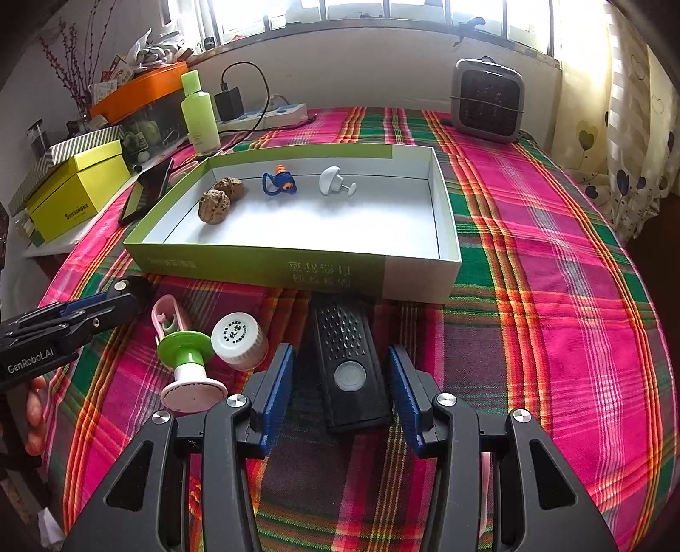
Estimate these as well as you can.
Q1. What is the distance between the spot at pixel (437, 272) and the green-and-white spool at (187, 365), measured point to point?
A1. 0.130 m

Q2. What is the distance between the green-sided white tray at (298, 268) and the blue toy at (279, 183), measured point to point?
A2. 0.122 m

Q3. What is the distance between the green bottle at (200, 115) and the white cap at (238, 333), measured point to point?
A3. 0.388 m

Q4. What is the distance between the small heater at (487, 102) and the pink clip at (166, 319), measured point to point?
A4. 0.461 m

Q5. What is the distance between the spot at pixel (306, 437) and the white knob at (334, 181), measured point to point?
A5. 0.186 m

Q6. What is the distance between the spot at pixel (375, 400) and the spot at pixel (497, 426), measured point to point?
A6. 0.052 m

